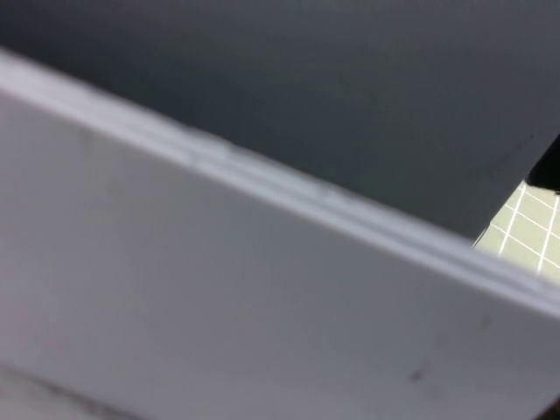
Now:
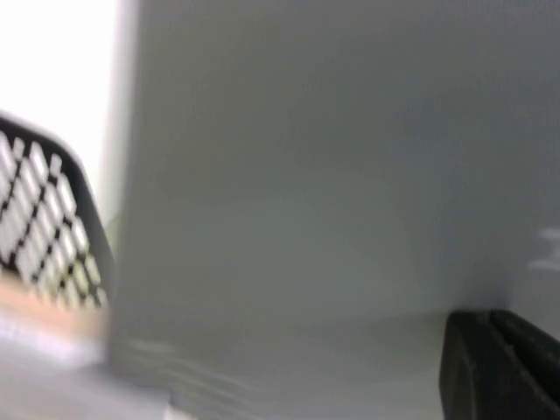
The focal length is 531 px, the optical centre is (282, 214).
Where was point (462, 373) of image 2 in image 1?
on the gripper
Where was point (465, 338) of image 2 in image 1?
on the gripper
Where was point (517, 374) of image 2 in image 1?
on the gripper
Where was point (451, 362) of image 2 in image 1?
on the gripper
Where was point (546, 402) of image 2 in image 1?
on the gripper
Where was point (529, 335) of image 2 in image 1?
on the gripper
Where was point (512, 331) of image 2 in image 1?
on the gripper
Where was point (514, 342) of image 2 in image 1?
on the gripper
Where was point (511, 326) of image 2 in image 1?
on the gripper
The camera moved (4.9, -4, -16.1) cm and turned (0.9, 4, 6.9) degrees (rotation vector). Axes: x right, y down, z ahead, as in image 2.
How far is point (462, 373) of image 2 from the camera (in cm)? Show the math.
In image 1: it moves with the camera, so can't triangulate
Depth ≈ 9.9 cm
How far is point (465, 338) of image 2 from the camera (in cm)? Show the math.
In image 1: it moves with the camera, so can't triangulate
Depth ≈ 10.1 cm
